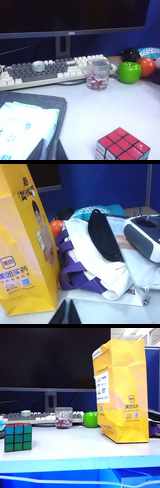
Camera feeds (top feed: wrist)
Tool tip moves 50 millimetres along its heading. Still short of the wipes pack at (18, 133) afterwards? yes
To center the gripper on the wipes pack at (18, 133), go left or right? left
